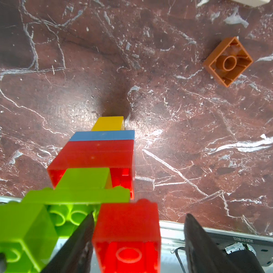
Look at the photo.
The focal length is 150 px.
the move, not forward, that aims the claw at the orange brick located at (228, 61)? Tell me briefly.
9.1 centimeters right and 8.0 centimeters up, then it's aligned.
Is the fingertip distance to the red brick located at (127, 234) shorter than 0.98 centimeters? Yes or no?
No.
Still short of the orange brick located at (228, 61) after the jaws advance 15 centimeters straight ahead? Yes or no?
No.
